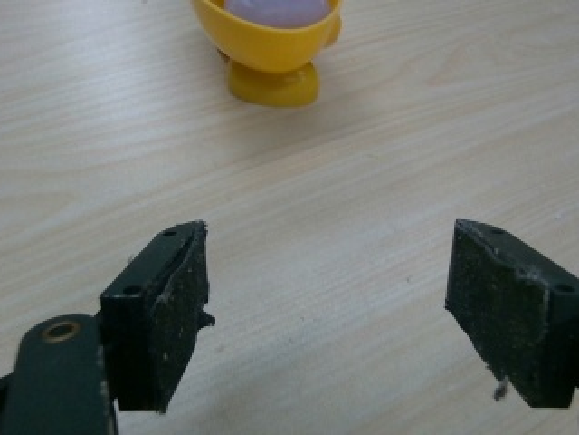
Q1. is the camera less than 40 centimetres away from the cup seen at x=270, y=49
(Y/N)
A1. Y

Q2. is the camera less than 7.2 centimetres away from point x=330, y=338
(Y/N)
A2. N

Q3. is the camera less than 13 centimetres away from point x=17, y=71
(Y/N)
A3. N

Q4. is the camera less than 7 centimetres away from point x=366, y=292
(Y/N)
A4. N

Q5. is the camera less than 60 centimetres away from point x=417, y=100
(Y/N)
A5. Y

